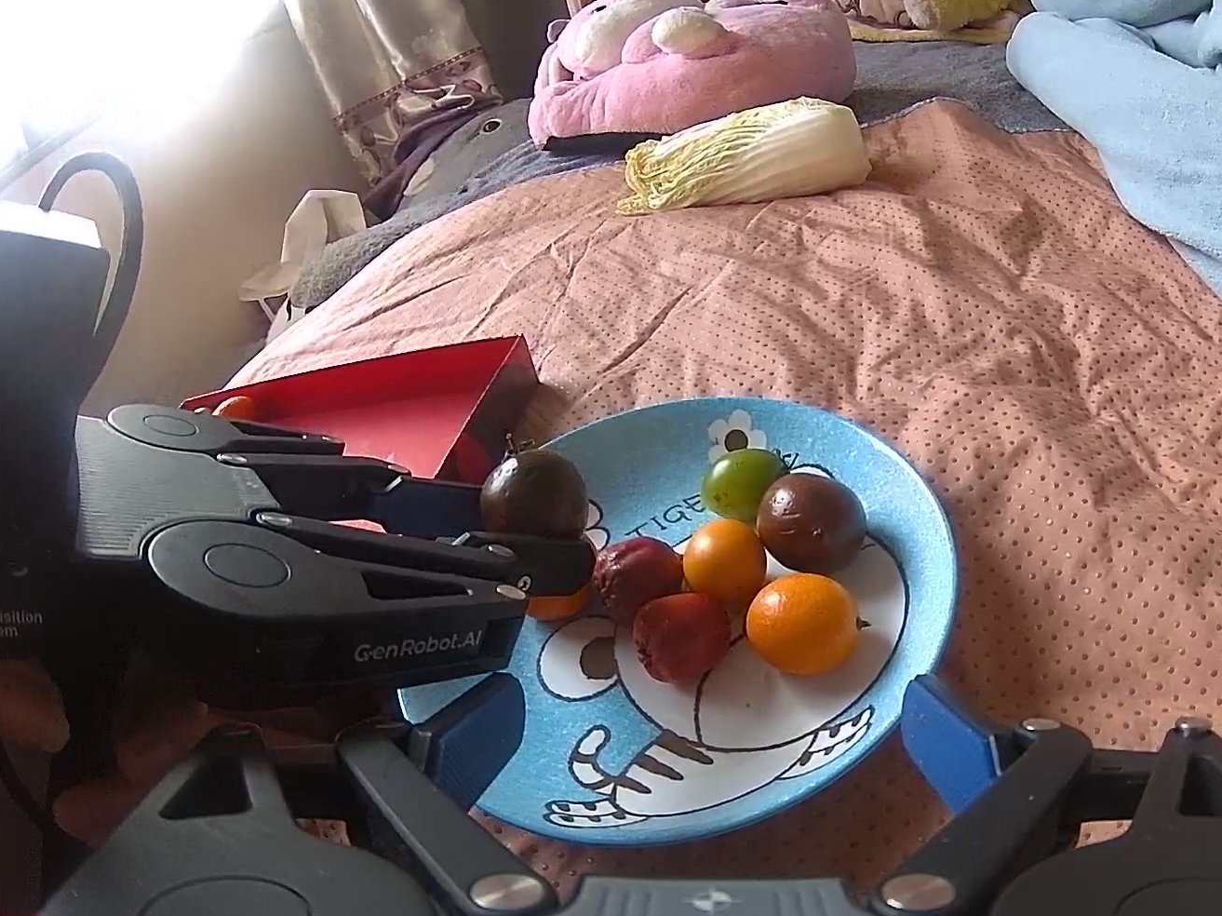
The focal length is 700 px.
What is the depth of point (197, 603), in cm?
9.2
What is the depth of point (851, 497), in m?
0.239
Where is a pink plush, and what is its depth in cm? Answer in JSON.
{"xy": [661, 62], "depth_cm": 55.5}
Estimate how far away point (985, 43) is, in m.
0.890
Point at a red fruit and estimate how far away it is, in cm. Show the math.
Pixel: (681, 634)
Edge pixels: (632, 637), (730, 637)
Apparent size = 730 - 632 = 98 px
Physical size ~ 3.2 cm
Depth = focal length * physical size / apparent size = 700 * 3.2 / 98 = 22.9 cm
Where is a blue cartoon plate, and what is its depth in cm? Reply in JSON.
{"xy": [624, 760], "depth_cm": 21.5}
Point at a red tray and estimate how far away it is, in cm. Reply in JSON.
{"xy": [438, 410], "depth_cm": 38.3}
